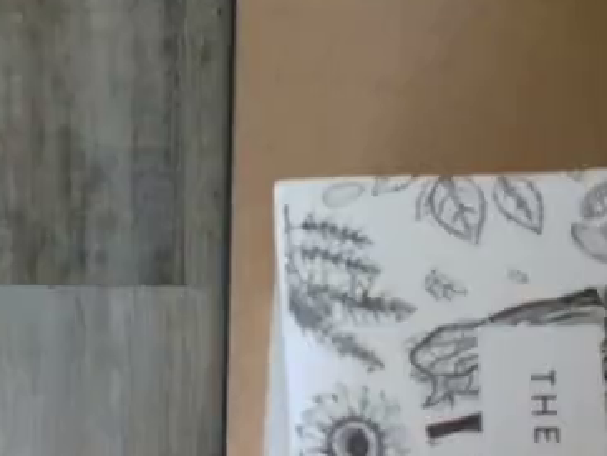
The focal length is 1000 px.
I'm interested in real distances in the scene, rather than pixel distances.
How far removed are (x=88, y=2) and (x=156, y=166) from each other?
7.1 centimetres

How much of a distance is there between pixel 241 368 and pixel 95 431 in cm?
9.2

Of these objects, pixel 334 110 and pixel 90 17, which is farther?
pixel 90 17

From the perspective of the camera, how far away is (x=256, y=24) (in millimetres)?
326

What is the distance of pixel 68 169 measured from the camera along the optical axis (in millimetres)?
385

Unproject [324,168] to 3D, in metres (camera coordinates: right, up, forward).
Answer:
(0.007, 0.019, 0.320)

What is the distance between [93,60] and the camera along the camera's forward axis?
393 millimetres

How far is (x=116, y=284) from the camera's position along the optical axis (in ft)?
1.247

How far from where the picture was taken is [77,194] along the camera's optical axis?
38.4 cm

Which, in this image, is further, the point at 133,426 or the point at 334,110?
the point at 133,426

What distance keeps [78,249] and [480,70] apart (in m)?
0.163

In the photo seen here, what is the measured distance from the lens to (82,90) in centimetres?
39.1

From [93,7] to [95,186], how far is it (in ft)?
0.236

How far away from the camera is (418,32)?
0.328 meters

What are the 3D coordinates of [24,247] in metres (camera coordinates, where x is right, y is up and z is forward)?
(-0.107, -0.008, 0.379)

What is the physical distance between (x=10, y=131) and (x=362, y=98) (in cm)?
14.6

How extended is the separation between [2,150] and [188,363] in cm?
11.0

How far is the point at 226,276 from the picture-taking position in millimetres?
383

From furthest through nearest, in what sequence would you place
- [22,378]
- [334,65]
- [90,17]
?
1. [90,17]
2. [22,378]
3. [334,65]

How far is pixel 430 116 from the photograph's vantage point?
324 millimetres

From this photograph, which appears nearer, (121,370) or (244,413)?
(244,413)

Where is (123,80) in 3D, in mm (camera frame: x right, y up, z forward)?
(-71, 58, 393)

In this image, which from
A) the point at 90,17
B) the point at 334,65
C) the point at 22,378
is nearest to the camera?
the point at 334,65
